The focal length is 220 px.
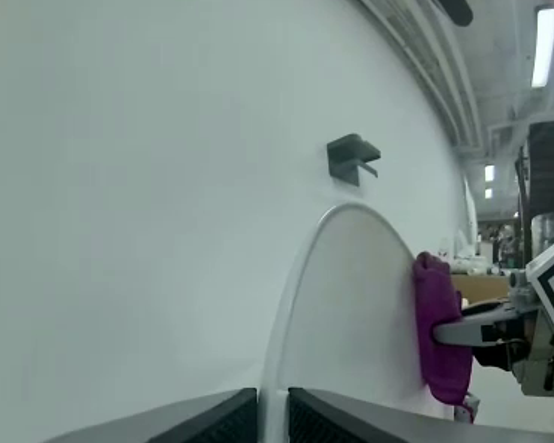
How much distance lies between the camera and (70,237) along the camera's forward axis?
0.248 meters

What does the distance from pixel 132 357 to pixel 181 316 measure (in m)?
0.100

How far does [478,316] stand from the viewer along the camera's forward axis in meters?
0.185

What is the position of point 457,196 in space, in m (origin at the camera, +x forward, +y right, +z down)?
(2.581, 2.327, -0.448)

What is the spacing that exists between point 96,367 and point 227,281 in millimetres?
257

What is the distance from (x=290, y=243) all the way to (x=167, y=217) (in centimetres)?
27.0

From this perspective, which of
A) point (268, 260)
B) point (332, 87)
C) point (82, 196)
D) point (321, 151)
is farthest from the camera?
point (332, 87)

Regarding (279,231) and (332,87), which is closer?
(279,231)

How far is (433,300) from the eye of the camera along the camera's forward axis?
8.88 inches

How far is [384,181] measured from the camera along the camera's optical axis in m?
0.937

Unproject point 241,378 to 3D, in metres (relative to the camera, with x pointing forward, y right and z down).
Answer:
(0.355, -0.069, 0.294)

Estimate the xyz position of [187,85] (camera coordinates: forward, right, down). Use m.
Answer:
(0.422, -0.171, -0.276)

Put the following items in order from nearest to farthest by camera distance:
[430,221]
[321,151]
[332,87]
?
[321,151], [332,87], [430,221]

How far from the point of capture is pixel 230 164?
45.1 centimetres

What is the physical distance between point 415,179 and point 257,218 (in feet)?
3.999

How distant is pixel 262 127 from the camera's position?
20.78 inches

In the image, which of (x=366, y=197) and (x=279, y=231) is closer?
(x=279, y=231)

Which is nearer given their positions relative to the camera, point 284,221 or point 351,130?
point 284,221

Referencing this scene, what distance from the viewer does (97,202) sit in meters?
0.284

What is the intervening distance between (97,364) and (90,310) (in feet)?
0.262

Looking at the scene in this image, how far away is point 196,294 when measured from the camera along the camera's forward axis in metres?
0.348

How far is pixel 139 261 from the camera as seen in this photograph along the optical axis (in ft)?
0.996

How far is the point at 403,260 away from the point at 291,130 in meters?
0.468
